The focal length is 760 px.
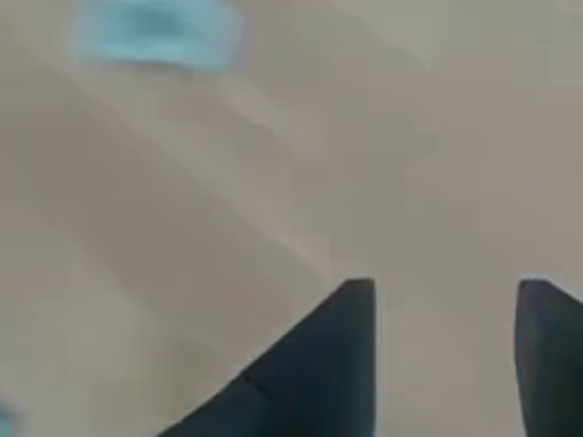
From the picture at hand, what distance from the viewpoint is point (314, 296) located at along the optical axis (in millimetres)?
284

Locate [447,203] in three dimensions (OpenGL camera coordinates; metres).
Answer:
(0.060, 0.006, -0.285)

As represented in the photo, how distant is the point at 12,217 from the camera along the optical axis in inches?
12.11

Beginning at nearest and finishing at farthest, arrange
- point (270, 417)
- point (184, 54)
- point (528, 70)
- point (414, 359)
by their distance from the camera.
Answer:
point (270, 417) < point (414, 359) < point (528, 70) < point (184, 54)

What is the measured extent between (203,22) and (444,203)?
0.125m

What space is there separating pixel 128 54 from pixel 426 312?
0.160 metres

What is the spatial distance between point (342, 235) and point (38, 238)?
11.9cm

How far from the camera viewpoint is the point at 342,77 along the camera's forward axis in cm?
30.3

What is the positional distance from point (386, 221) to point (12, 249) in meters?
0.146

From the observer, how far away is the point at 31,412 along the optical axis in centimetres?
28.8

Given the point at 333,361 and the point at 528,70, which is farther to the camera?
the point at 528,70

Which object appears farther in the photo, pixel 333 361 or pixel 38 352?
pixel 38 352

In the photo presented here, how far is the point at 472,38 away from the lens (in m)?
0.299

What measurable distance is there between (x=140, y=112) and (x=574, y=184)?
0.174 m

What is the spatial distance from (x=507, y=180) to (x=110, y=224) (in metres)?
0.155

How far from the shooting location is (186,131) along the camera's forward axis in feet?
1.006

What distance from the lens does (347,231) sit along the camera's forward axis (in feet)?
0.943

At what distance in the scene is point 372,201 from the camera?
28.9 centimetres

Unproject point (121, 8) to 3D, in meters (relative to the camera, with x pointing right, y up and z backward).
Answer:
(-0.070, 0.088, -0.323)

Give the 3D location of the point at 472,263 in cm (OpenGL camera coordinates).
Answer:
(6.8, -1.7, -27.8)

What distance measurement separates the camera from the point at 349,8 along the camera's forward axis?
1.017ft

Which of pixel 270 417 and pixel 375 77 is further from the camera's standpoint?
pixel 375 77

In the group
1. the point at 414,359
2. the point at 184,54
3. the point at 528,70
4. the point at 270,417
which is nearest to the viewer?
the point at 270,417
